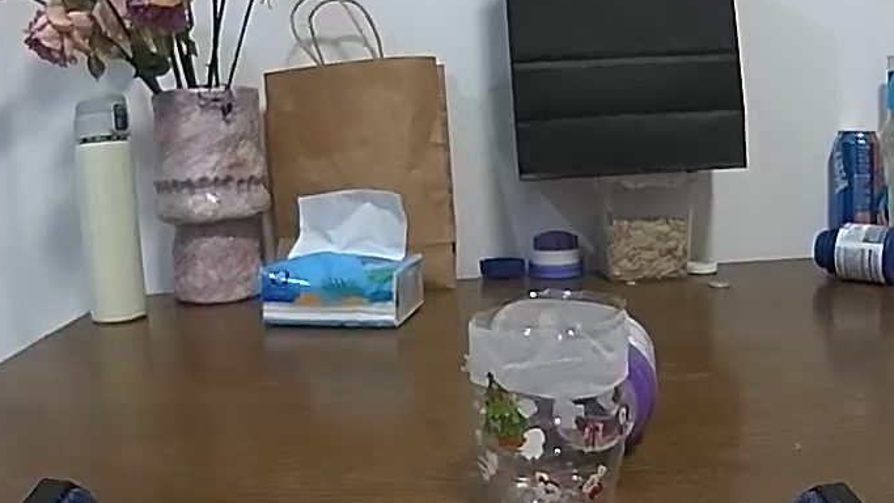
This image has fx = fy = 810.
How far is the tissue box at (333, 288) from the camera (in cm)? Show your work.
Physical size ≈ 15.0 cm
Edge pixels: (260, 287), (421, 290)
Size in the image = sqrt((421 - 260)^2 + (290 - 287)^2) = 161 px
Distance = focal length * physical size / size in the image = 810 * 15.0 / 161 = 75.5 cm
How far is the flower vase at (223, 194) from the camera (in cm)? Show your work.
Physical size ≈ 12.5 cm
Edge pixels: (157, 198), (269, 192)
Size in the image = sqrt((269 - 157)^2 + (198 - 192)^2) = 112 px
Distance = focal length * physical size / size in the image = 810 * 12.5 / 112 = 90.4 cm
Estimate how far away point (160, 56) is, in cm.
82.0
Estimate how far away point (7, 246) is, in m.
0.967
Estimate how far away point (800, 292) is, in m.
0.784
